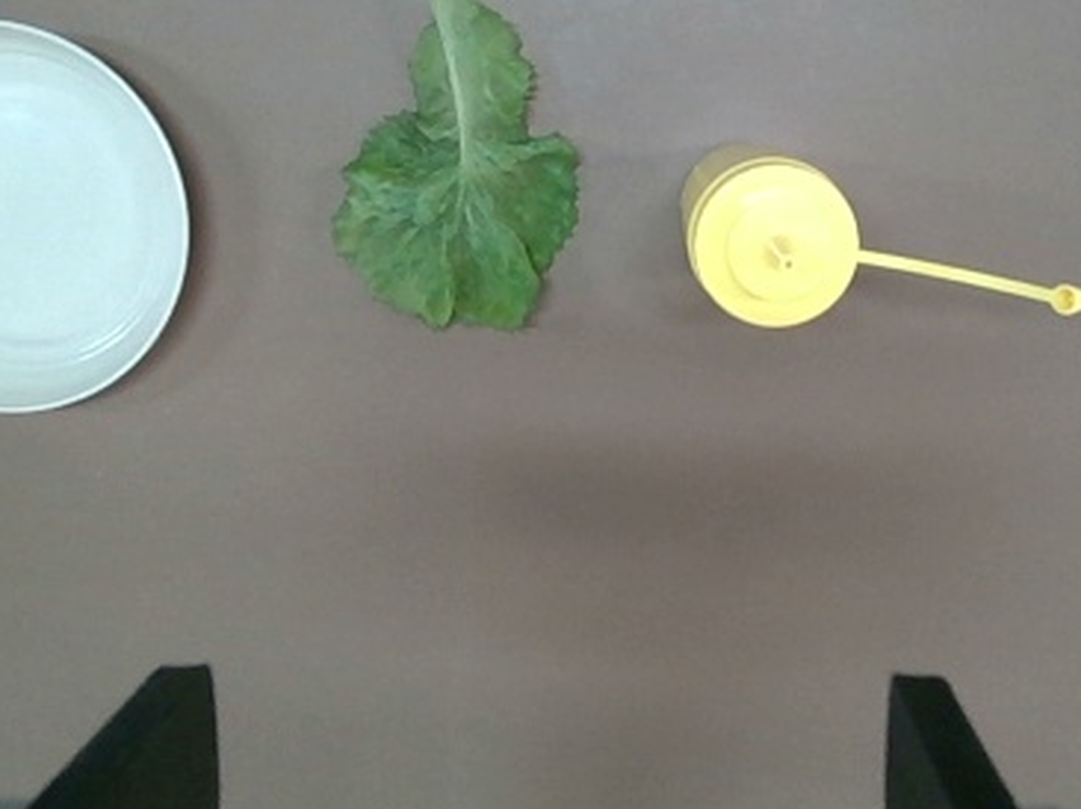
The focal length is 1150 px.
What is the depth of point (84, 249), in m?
0.588
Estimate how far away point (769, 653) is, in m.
0.626
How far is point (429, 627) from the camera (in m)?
0.627
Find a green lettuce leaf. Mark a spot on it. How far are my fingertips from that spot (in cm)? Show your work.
Where the fingertips would meet: pixel (563, 701), depth ≈ 16.4 cm
Green lettuce leaf: pixel (459, 214), depth ≈ 57.1 cm
Forward = object depth - fingertip depth = 57.1 - 16.4 = 40.7 cm
Right of the fingertips ≈ -7.9 cm
Down from the fingertips ≈ -9.5 cm
Distance = sqrt(forward^2 + right^2 + down^2) = sqrt(40.7^2 + (-7.9)^2 + (-9.5)^2) = 42.5 cm
